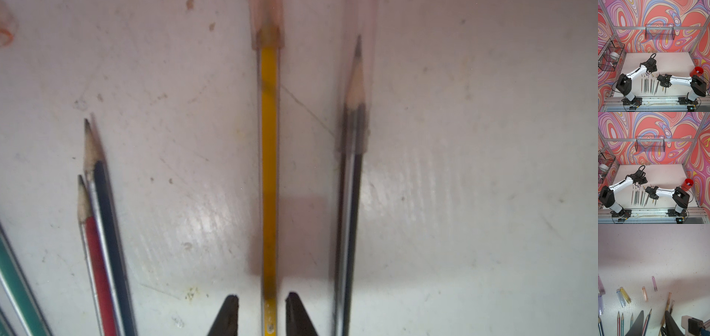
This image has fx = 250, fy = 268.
Where is the black pencil at column 349, row 213 left-right relative to the gripper fingers, and how far? Answer: 0.032 m right
From the wrist camera view, how far is the yellow pencil at column 269, row 175 from the fingertips? Answer: 0.047 m
what's the forward distance to the black pencil at column 349, row 213 from the fingertips along the gripper's axis Answer: 0.017 m
in gripper frame, up/down to the black pencil at column 349, row 213? Answer: 0.029 m up
